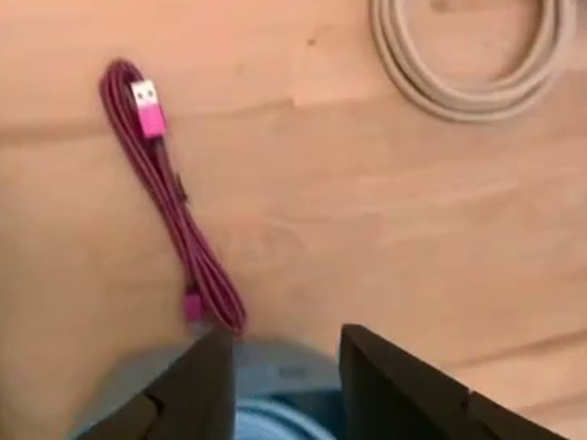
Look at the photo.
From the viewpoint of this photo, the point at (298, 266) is 34cm away.
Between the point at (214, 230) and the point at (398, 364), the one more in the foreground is the point at (398, 364).
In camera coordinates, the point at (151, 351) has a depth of 31cm.
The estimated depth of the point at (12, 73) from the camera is 28cm.
